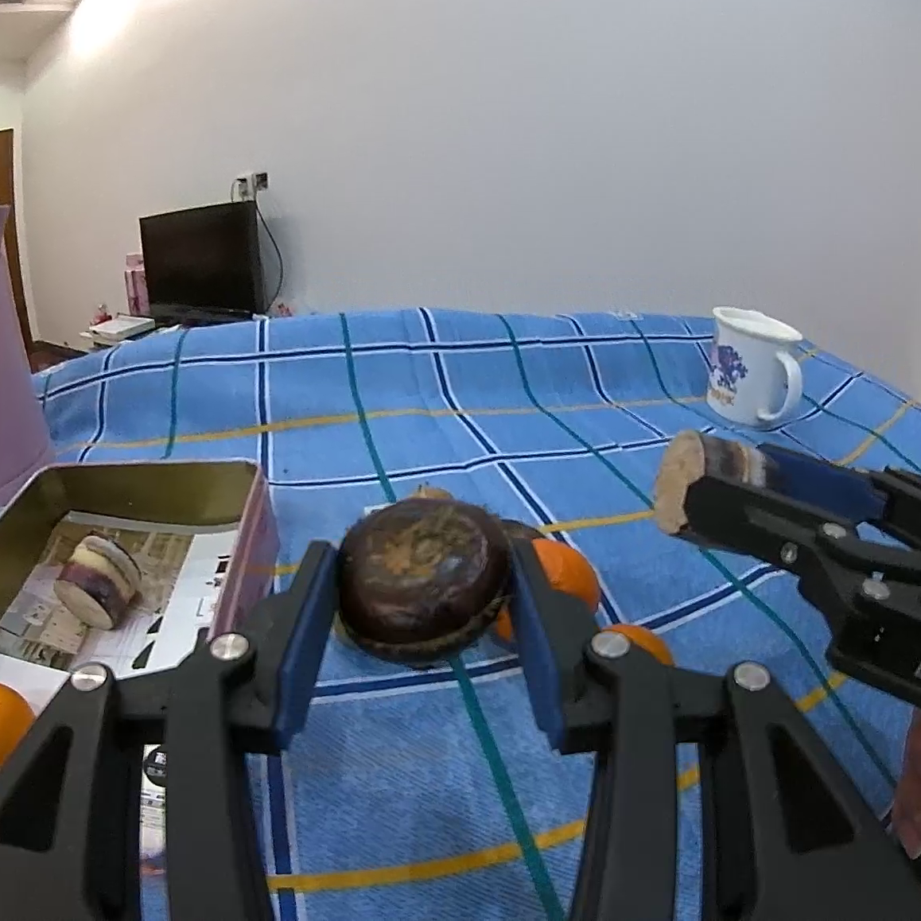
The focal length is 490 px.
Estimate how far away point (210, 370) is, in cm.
39.4
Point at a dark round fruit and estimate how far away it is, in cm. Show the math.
Position in the image: (423, 567)
Edge pixels: (338, 580), (507, 580)
Apparent span = 507 − 338 = 169 px
Actual span ≈ 3.9 cm
Depth = focal length × actual span / apparent span = 490 × 3.9 / 169 = 11.3 cm
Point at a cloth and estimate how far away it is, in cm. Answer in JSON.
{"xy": [542, 420], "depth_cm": 39.8}
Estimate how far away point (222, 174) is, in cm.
174.3
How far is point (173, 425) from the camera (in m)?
0.366
